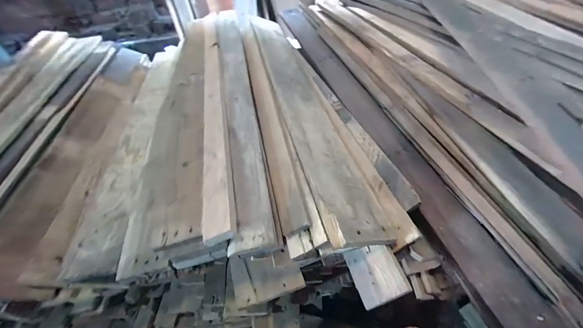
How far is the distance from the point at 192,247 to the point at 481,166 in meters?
0.637

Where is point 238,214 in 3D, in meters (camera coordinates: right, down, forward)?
(-0.096, 0.093, 0.459)

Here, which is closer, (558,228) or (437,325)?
(558,228)

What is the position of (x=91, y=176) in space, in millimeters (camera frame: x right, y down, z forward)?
(-516, 33, 651)

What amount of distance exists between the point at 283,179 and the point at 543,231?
0.507 meters

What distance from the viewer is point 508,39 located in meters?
0.778

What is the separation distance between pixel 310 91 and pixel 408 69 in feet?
1.124

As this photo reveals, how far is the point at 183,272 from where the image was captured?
453mm

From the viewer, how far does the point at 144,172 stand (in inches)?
23.71

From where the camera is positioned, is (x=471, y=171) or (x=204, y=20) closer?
(x=471, y=171)

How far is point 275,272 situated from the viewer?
56.0cm

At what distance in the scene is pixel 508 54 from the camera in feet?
2.428

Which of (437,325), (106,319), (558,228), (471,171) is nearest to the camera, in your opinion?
(558,228)

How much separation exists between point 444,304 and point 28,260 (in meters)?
1.497

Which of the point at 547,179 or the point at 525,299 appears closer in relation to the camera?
the point at 525,299

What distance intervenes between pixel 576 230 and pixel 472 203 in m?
0.155

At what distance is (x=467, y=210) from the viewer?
1.828 feet

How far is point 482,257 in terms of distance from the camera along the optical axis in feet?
1.648

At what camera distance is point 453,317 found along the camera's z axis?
1.160m

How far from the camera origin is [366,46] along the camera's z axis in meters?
1.003

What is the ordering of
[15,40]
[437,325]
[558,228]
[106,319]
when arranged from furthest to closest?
[15,40] → [437,325] → [106,319] → [558,228]

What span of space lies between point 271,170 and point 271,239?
202mm

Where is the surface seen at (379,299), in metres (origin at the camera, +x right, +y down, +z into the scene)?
(0.168, 0.257, 0.479)
